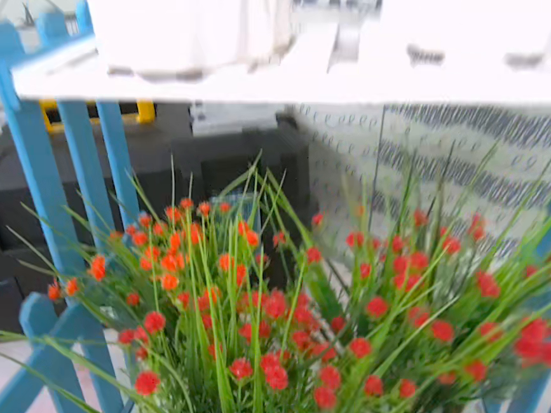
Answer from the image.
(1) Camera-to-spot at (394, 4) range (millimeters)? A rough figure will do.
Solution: Close to 188 millimeters.
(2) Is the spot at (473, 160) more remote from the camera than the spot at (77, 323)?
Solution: yes
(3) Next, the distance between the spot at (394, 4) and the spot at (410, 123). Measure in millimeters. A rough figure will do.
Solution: I'd say 272 millimeters.
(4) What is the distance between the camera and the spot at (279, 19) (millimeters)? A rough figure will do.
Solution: 183 millimeters or so.
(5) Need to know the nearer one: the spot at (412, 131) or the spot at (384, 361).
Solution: Going with the spot at (384, 361).
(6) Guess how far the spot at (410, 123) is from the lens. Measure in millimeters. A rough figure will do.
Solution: Its depth is about 447 millimeters.
